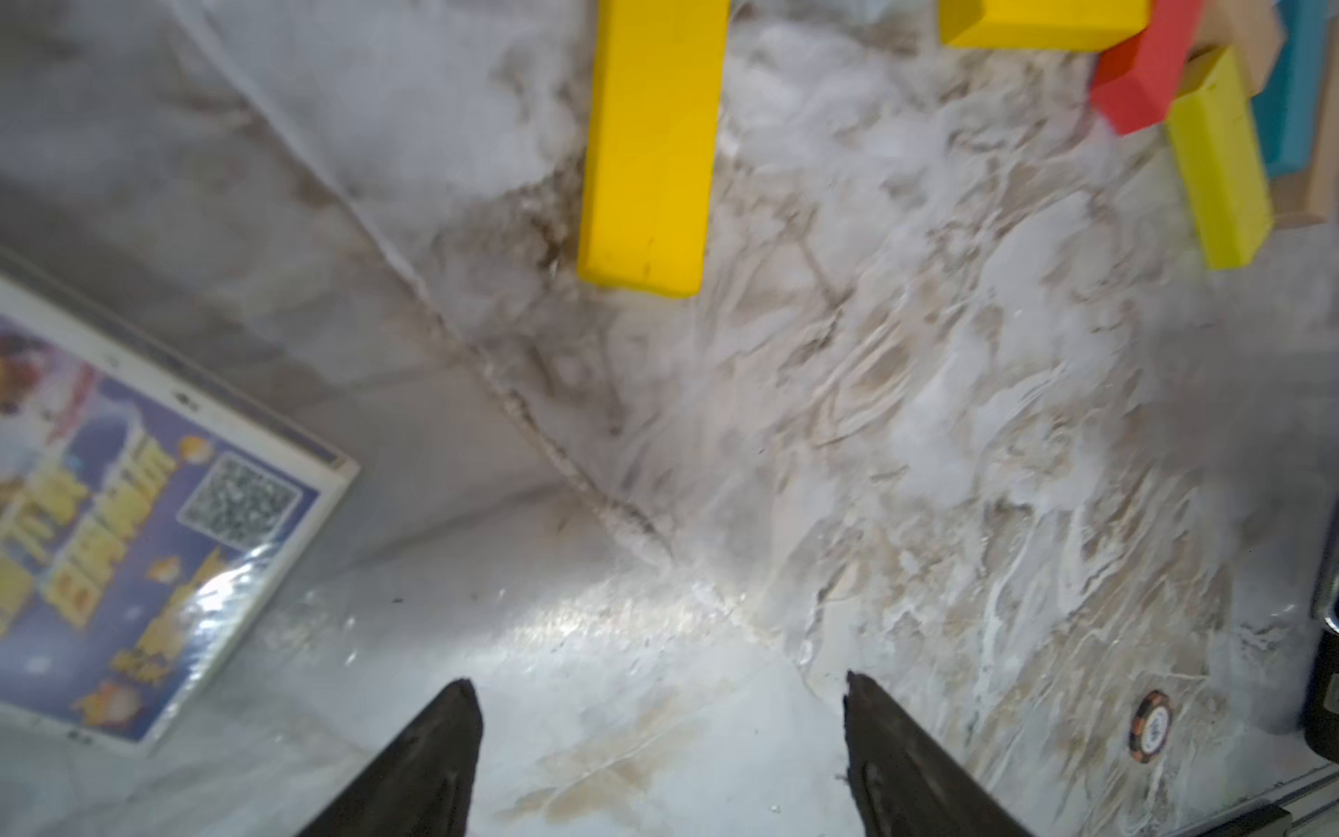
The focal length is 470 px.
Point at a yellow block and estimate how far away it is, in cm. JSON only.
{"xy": [662, 39], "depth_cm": 11.7}
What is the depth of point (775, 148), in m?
0.147
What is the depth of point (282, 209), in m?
0.103
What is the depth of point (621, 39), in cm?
11.3
